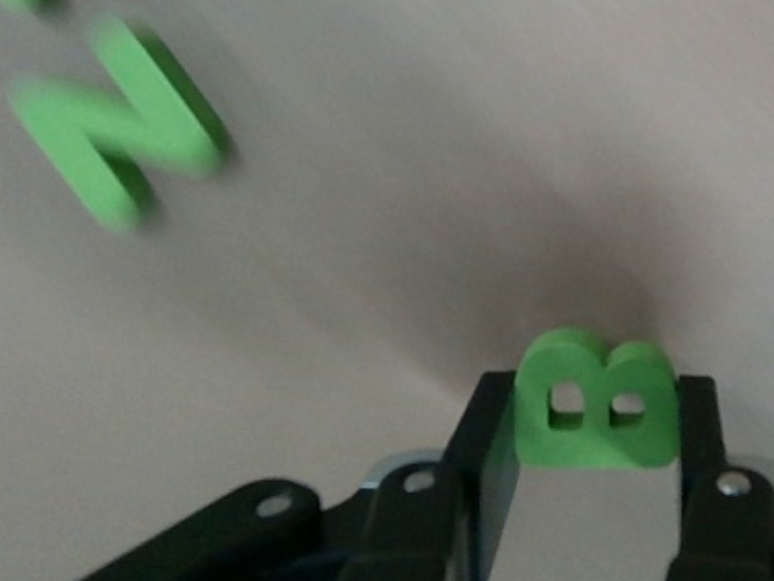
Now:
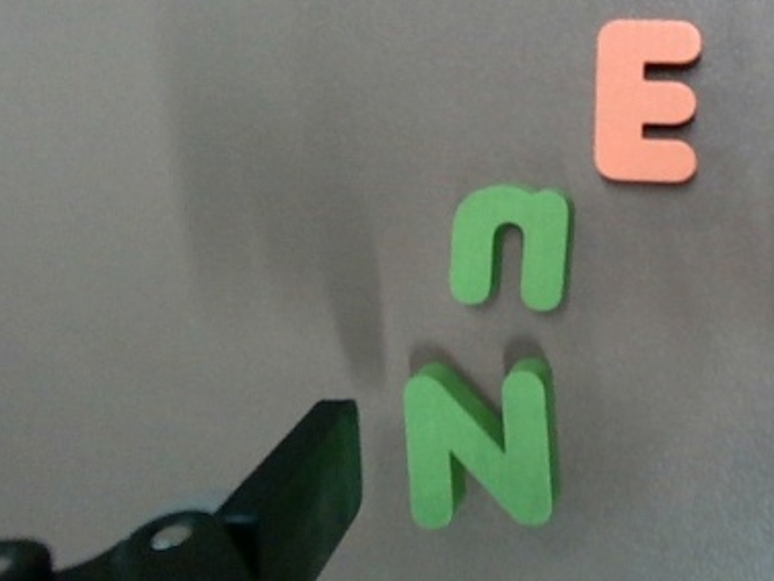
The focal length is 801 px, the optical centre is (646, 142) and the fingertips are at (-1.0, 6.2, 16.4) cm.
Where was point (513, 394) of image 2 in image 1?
[121, 68]
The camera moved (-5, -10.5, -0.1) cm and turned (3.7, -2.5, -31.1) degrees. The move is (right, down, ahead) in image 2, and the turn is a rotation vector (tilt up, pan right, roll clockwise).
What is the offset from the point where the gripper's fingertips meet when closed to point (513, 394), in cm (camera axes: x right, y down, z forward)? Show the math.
Same point in image 1: (121, 68)
Lens distortion: small
Corrected for the turn = (121, 68) rotated by (-3.7, 2.5, 31.1) degrees = (270, -122)
Parallax in y = -122 - 394 = -516 px
Pixels from centre = -122 - 142 = -264 px
Depth = (focal length * move down - pixels from centre * move ahead) / parallax = (801 * (-10.5) - (-264) * (-0.1)) / (-516) = (-8410.5 - 26.4) / (-516) = -8436.9 / (-516) = 16.4 cm
Right of the camera = (x - centre x) * depth / focal length = (513 - 646) * 16.4 / 801 = -2.7 cm
Down from the camera = (y - centre y) * depth / focal length = (394 - 142) * 16.4 / 801 = 5.2 cm
Offset = (right, down, depth) - fingertips = (-2.7, 5.2, 16.4) - (-1.0, 6.2, 16.4) = (-1.7, -1.0, 0.0) cm
Between the fingers? maybe
